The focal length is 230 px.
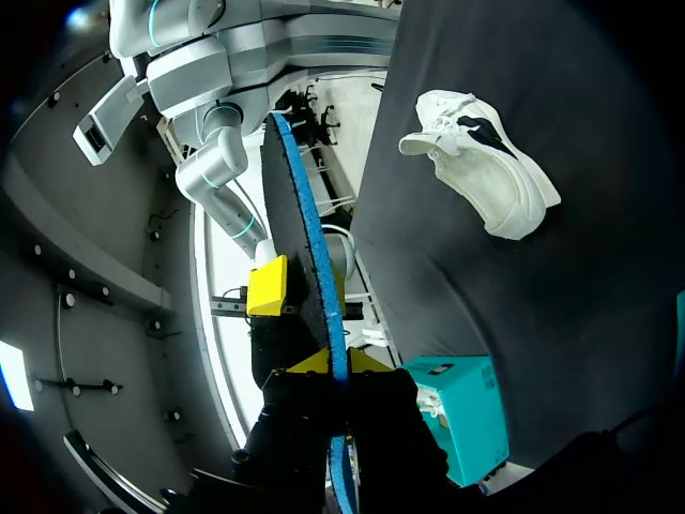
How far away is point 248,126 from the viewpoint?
0.630 meters

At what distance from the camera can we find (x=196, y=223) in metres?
3.138

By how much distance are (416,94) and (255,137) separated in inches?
201.49

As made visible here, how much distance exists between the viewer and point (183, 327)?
2.527 m

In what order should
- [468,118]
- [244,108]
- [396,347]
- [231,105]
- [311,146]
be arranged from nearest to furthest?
1. [468,118]
2. [231,105]
3. [244,108]
4. [396,347]
5. [311,146]

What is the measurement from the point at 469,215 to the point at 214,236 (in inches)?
153.67

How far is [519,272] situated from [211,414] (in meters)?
3.467

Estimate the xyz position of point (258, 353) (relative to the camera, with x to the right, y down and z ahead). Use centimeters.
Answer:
(-7.4, 8.2, 18.2)

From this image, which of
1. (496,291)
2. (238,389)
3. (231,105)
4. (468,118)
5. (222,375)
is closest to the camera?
(468,118)

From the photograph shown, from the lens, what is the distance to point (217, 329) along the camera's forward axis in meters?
2.911

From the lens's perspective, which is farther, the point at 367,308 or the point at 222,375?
the point at 367,308

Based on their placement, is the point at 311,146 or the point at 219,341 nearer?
the point at 219,341

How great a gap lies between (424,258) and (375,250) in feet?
1.119

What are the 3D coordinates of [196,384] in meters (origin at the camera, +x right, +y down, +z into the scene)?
(-1.961, 1.663, 2.275)

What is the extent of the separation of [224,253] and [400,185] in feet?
11.411

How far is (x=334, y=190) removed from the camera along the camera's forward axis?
156.44 inches

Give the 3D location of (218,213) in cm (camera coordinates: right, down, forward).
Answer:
(-31.0, -12.4, 50.8)

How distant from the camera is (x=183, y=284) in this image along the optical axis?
9.061 feet

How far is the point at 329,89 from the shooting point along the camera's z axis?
270.8 centimetres

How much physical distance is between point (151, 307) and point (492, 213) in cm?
337.3

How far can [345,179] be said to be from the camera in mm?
3300

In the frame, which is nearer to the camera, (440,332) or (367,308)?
(440,332)

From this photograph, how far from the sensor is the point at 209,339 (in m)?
2.565
